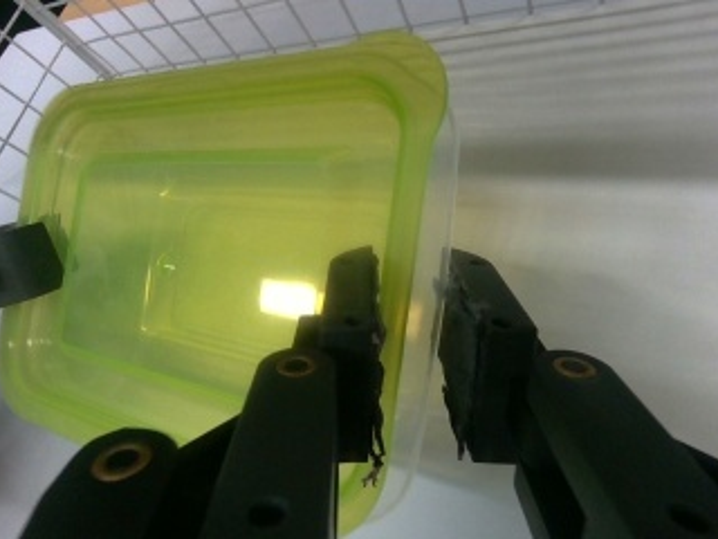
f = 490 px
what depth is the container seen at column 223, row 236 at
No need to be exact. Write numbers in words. one hundred sixty-one millimetres
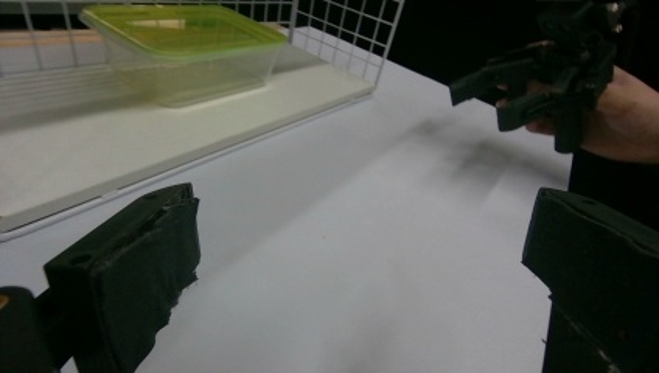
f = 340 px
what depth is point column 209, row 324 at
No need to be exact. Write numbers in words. one hundred sixty-two millimetres
